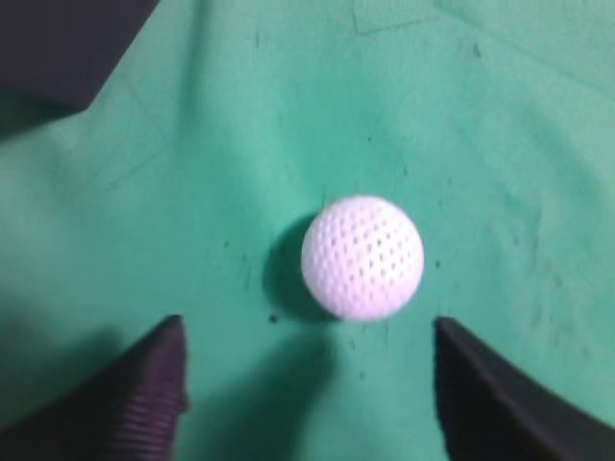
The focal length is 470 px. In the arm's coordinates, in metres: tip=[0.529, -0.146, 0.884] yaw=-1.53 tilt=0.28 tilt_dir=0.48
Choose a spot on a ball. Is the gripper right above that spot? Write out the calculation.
Ball: at (362, 255)
Spot straight below the gripper: (314, 276)
Offset right in the picture ~ 0.015 m
Offset up in the picture ~ 0.008 m
Picture right, in the arm's axes = (cos(yaw), sin(yaw)) = (cos(-1.53), sin(-1.53)) = (0.041, -0.999)
Picture up, in the arm's axes = (-sin(yaw), cos(yaw)) = (0.999, 0.041)
Move = offset right * picture right + offset up * picture up = 0.015 * (0.041, -0.999) + 0.008 * (0.999, 0.041) = (0.009, -0.015) m
New position = tip + move = (0.529, -0.146) + (0.009, -0.015) = (0.538, -0.161) m
Length of the move = sqrt(0.009**2 + (-0.015)**2) = 0.017 m
Lined up (within 0.02 m)? 0.017 < 0.02, so yes
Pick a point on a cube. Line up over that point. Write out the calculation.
Cube: at (67, 43)
Spot straight below the gripper: (314, 276)
Offset right in the picture ~ -0.074 m
Offset up in the picture ~ 0.072 m
Picture right, in the arm's axes = (cos(yaw), sin(yaw)) = (cos(-1.53), sin(-1.53)) = (0.041, -0.999)
Picture up, in the arm's axes = (-sin(yaw), cos(yaw)) = (0.999, 0.041)
Move = offset right * picture right + offset up * picture up = -0.074 * (0.041, -0.999) + 0.072 * (0.999, 0.041) = (0.069, 0.077) m
New position = tip + move = (0.529, -0.146) + (0.069, 0.077) = (0.598, -0.069) m
Length of the move = sqrt(0.069**2 + 0.077**2) = 0.103 m
Lined up before the move (within 0.02 m)? 0.103 >= 0.02, so no
